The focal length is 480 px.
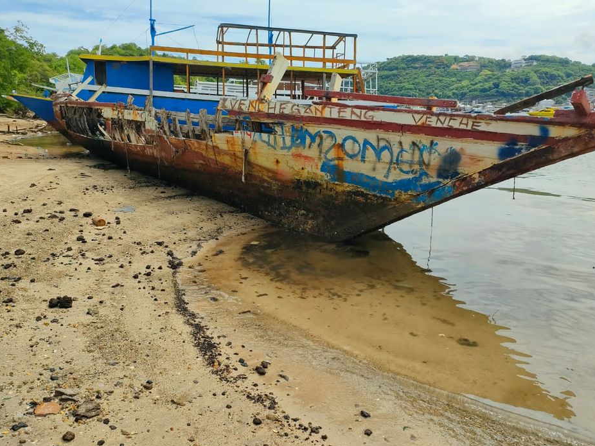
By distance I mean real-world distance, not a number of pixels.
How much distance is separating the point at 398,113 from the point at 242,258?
295cm

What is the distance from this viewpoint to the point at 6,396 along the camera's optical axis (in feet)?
10.6

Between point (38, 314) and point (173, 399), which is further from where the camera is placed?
point (38, 314)

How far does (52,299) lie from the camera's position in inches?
185

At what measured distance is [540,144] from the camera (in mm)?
5614

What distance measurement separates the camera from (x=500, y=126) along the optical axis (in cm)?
581

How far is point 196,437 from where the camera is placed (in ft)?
9.90

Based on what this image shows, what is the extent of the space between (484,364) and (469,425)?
109 centimetres

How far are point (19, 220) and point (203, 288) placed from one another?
10.8 feet

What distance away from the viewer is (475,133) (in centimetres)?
596

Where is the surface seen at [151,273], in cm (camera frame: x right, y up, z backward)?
(-180, -62, -591)

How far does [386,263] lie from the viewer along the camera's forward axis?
718 centimetres

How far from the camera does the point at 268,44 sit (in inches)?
526

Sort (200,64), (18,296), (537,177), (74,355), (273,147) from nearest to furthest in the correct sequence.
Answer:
(74,355) < (18,296) < (273,147) < (200,64) < (537,177)

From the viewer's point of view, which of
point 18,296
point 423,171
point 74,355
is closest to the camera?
point 74,355

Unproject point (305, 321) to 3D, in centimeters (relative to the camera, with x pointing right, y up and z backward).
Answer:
(9, -105, -509)

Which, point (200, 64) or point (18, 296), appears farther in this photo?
point (200, 64)

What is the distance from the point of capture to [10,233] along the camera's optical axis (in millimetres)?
6542

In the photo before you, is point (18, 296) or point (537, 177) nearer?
point (18, 296)

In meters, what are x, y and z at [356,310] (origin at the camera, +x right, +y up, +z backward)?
(0.67, -1.00, -5.44)

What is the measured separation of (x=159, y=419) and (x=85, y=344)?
1.28 m

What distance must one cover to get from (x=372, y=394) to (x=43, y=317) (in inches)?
120

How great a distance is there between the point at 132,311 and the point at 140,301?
11.3 inches
